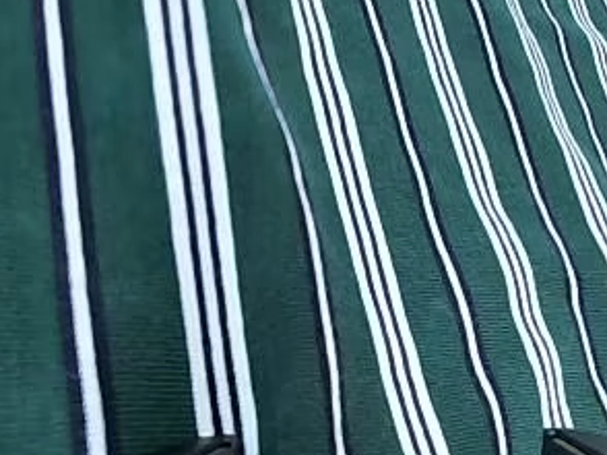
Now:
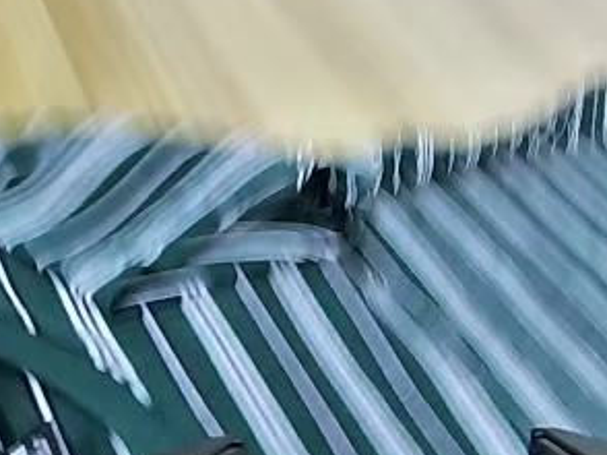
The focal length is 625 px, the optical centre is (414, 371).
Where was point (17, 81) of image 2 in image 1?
out of view
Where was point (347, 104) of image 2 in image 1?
out of view
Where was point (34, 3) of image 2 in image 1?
out of view
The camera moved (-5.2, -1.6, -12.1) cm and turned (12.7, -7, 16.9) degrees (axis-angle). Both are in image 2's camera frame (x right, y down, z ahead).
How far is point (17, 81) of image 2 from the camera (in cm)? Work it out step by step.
Same point in image 1: out of view, so can't triangulate
Depth by eye ≈ 28.7 cm
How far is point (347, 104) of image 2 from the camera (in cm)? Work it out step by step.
Same point in image 1: out of view, so can't triangulate
Depth by eye ≈ 33.7 cm
